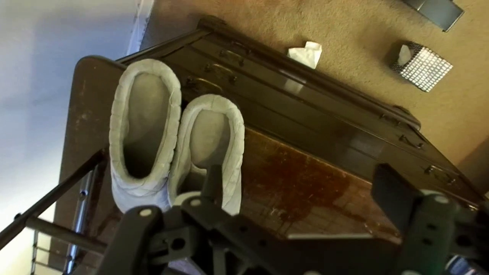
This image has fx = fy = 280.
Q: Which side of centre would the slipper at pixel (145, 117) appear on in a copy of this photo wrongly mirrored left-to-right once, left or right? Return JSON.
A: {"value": "right"}
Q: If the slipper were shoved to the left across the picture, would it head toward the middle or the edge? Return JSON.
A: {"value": "the edge"}
